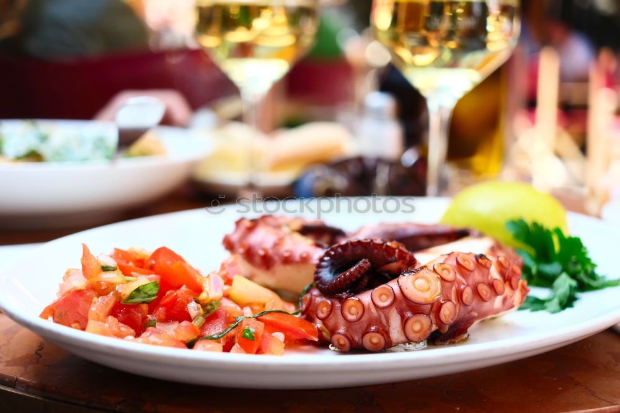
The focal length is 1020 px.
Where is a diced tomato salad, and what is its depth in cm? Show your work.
Location: (175, 304)
Edge pixels: (60, 285), (315, 328)
Size in pixels = sqrt((315 - 60)^2 + (328 - 285)^2) = 259 px
Real size ≈ 10.6 cm
Depth = focal length * real size / size in pixels = 1020 * 10.6 / 259 = 41.7 cm
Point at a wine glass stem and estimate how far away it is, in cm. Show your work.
Location: (248, 150)
Edge pixels: (250, 196), (251, 93)
Size in pixels = sqrt((251 - 250)^2 + (196 - 93)^2) = 103 px
Real size ≈ 7.3 cm
Depth = focal length * real size / size in pixels = 1020 * 7.3 / 103 = 72.3 cm
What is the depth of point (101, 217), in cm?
66.5
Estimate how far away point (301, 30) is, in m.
0.69
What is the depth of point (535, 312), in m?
0.46
